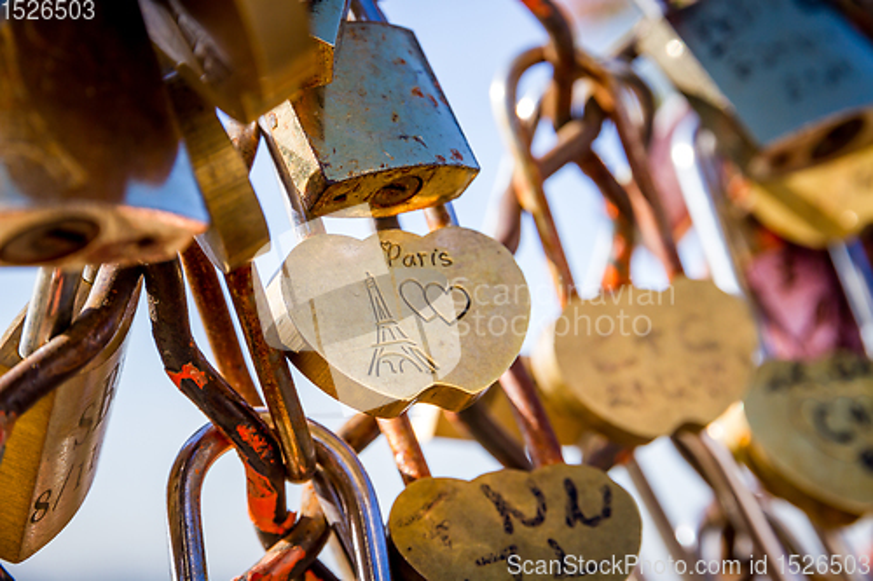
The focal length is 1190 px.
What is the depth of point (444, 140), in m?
0.194
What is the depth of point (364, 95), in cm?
19.3
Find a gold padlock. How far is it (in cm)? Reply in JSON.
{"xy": [371, 131], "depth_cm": 18.8}
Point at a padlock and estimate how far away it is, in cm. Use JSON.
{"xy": [400, 314], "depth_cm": 18.8}
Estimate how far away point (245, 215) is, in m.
0.162
